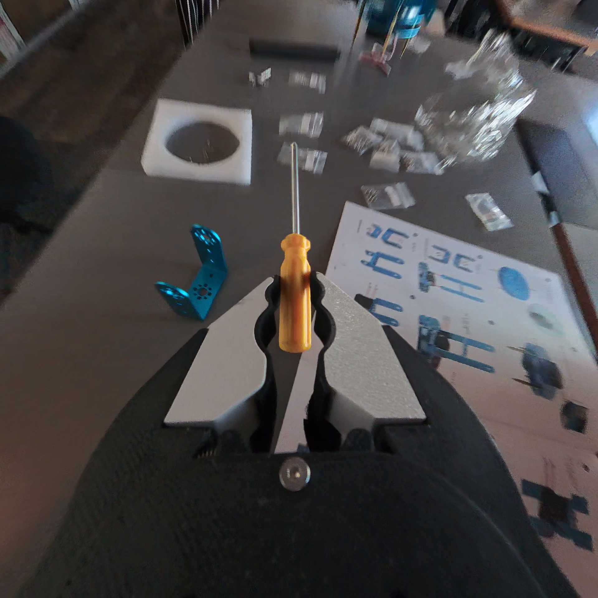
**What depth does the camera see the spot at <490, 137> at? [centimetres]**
From the lens, the spot at <490, 137> is about 40.9 cm away.

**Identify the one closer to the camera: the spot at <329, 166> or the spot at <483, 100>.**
Of the spot at <329, 166> and the spot at <483, 100>, the shallower in depth is the spot at <329, 166>.

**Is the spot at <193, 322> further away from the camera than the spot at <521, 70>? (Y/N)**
N

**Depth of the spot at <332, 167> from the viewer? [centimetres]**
Along the camera's viewing axis, the spot at <332, 167> is 33.7 cm out.

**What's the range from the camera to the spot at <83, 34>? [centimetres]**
The spot at <83, 34> is at a depth of 218.7 cm.

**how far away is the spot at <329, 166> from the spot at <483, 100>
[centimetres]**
Between the spot at <483, 100> and the spot at <329, 166>, the distance is 38.9 cm.

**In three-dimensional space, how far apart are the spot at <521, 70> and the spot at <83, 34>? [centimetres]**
The direct distance between the spot at <521, 70> and the spot at <83, 34> works out to 339.2 cm.

